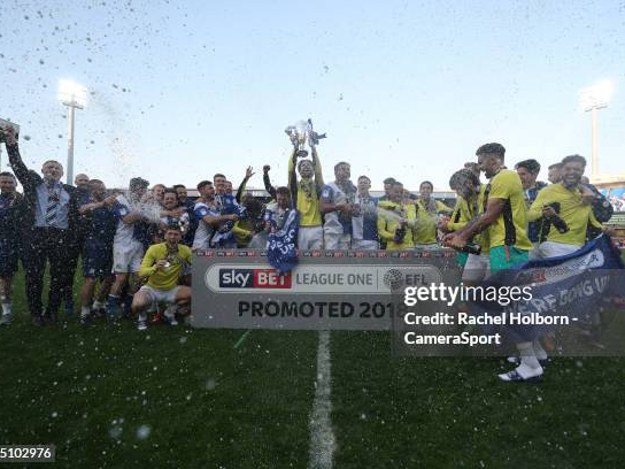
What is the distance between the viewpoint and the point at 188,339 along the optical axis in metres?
5.01

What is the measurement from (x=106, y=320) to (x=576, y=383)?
5824 millimetres

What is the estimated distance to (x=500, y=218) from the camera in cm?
380

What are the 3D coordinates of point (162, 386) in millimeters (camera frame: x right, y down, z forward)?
(-1252, 1274, 3521)

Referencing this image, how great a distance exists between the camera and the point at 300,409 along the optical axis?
10.1 feet

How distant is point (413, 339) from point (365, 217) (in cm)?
333

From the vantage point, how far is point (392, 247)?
6.95 m

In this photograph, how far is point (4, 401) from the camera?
327cm

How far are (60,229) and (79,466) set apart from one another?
4.03 metres

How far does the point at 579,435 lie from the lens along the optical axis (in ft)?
8.70

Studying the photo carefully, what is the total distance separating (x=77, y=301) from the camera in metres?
7.69

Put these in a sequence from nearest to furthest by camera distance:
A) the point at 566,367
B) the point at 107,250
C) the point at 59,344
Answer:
1. the point at 566,367
2. the point at 59,344
3. the point at 107,250

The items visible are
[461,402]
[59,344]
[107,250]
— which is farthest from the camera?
[107,250]

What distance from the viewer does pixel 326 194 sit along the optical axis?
21.4 ft

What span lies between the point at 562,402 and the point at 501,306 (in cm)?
101

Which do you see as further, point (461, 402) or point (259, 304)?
point (259, 304)

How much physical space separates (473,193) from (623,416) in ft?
8.25

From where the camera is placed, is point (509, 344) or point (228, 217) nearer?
point (509, 344)

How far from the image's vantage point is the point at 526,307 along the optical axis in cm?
370

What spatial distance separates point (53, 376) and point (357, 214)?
16.0 feet

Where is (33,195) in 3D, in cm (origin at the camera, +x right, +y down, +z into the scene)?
(-357, -49, 546)

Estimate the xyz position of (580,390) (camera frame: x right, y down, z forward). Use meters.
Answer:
(2.22, 1.29, 3.36)
